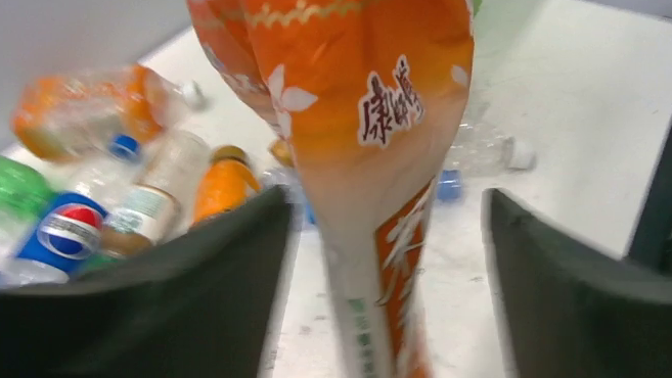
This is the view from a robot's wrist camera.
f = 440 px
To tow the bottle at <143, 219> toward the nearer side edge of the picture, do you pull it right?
no
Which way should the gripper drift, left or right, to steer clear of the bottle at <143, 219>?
right
